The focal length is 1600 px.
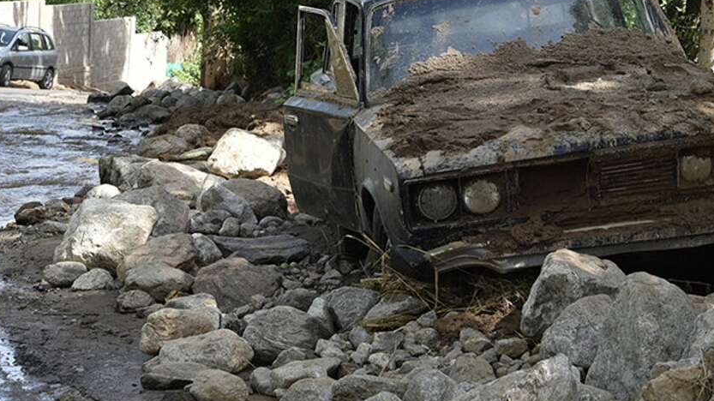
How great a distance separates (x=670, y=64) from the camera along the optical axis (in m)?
8.79

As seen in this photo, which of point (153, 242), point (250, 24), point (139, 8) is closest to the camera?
point (153, 242)

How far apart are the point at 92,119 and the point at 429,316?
1593 centimetres

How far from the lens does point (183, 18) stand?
70.4ft

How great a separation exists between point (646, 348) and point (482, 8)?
332 cm

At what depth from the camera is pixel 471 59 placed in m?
8.83

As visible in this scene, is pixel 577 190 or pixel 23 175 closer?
pixel 577 190

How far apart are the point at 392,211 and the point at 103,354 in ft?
5.46

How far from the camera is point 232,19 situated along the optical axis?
2103 cm

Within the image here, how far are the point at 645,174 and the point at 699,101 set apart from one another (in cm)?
64

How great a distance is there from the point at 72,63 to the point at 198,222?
31.7 metres

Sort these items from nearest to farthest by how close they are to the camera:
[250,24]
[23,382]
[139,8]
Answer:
[23,382], [250,24], [139,8]

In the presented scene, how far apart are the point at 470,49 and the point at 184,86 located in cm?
2020

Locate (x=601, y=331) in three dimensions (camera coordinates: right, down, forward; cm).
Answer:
(100, 53, 657)

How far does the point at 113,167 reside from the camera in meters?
13.0

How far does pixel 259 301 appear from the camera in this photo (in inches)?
351

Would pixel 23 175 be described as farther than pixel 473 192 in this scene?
Yes

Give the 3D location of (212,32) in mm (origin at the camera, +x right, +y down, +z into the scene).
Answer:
(-2077, -2402, 22889)

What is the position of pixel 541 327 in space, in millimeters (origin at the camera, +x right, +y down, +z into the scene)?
(816, 563, 7123)

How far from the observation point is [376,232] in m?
8.53

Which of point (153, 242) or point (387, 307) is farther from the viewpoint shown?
point (153, 242)

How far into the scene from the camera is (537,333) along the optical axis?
281 inches

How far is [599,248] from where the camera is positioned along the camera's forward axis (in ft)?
25.3
